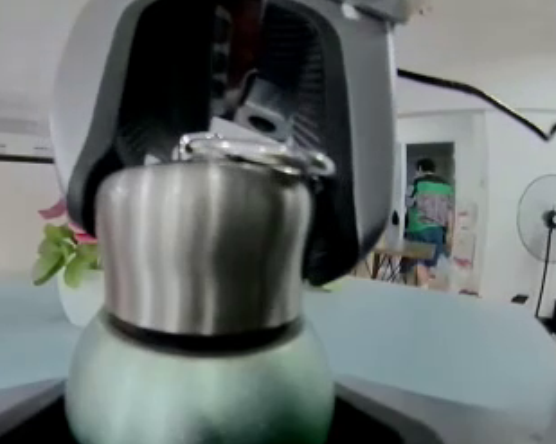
What distance is the spot at pixel [236, 270] from the camera at? Give it in centimeters. Format: JSON -> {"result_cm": 6.0}
What distance is the spot at pixel [24, 401] from the camera at? Give it in centimeters. Format: JSON -> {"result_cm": 5.0}
What distance is the spot at pixel [234, 403] from the camera at? Give it in centimeters. Format: JSON -> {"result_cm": 5.8}
What distance is the spot at pixel [18, 355] from the camera at? Give it in centimeters. Format: JSON -> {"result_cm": 14.3}
